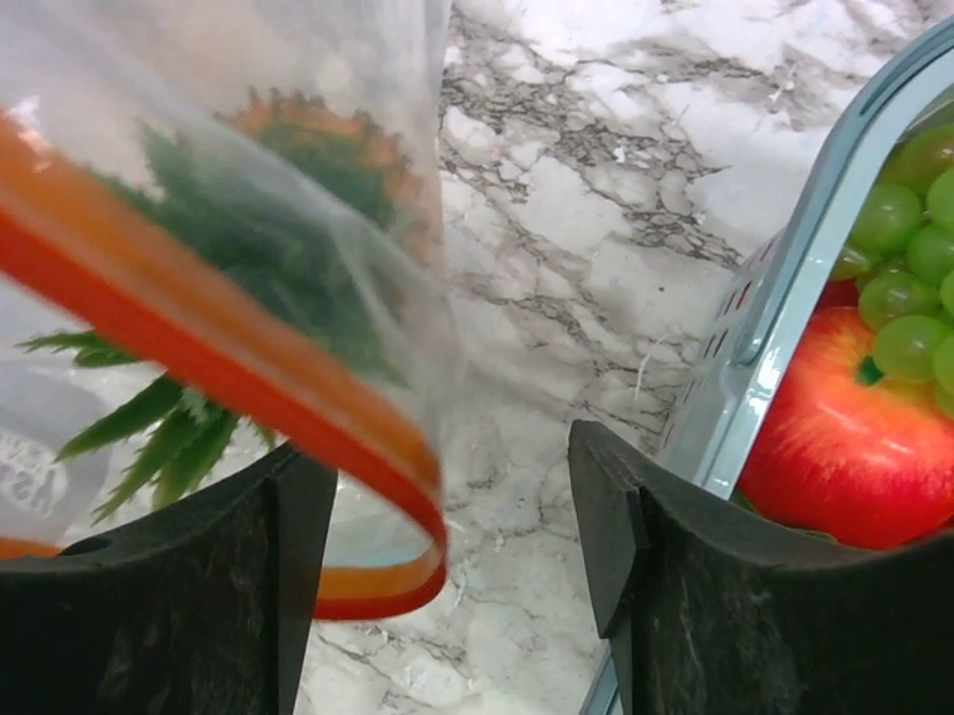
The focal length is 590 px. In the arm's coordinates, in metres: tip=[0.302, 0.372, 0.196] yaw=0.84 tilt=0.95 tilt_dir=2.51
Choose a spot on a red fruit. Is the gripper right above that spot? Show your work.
Red fruit: pixel (850, 462)
Going straight down, the gripper lands at: (504, 413)
Error right in the image ≈ 0.110 m
Error up in the image ≈ -0.010 m
Image right, in the arm's axes = (cos(yaw), sin(yaw)) = (cos(0.84), sin(0.84)) = (0.667, 0.745)
Image up, in the arm's axes = (-sin(yaw), cos(yaw)) = (-0.745, 0.667)
Move = error right × image right + error up × image up = 0.110 × (0.667, 0.745) + (-0.010) × (-0.745, 0.667) = (0.081, 0.075) m
Goal = tip + move = (0.302, 0.372) + (0.081, 0.075) = (0.383, 0.447) m
Distance to move = √(0.081² + 0.075²) = 0.110 m
Lined up (within 0.02 m)? 0.110 ≥ 0.02, so no
